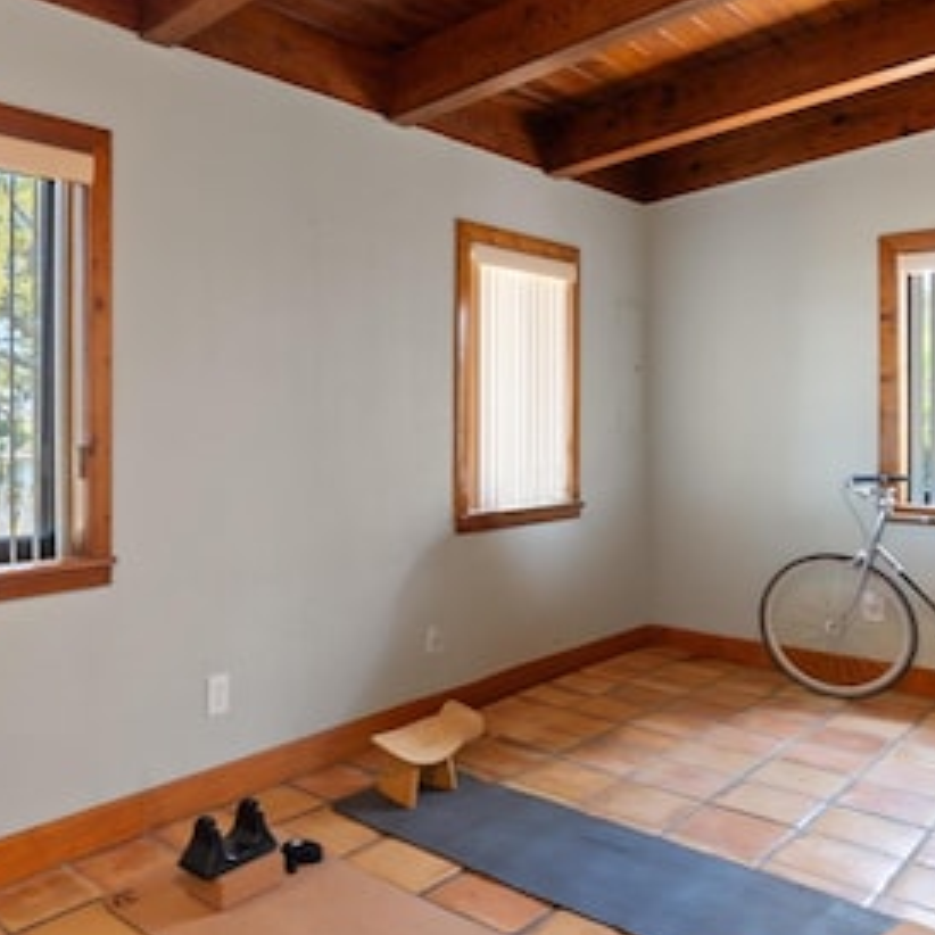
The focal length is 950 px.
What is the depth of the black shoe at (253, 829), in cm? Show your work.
Edge pixels: (239, 800), (265, 855)
Physical span across the line of sight ≈ 16.0 cm
Span in the image = √((265 - 239)² + (855 - 800)²) = 61 px
Distance from the camera = focal length × physical span / span in the image = 950 × 16.0 / 61 = 249.2 cm
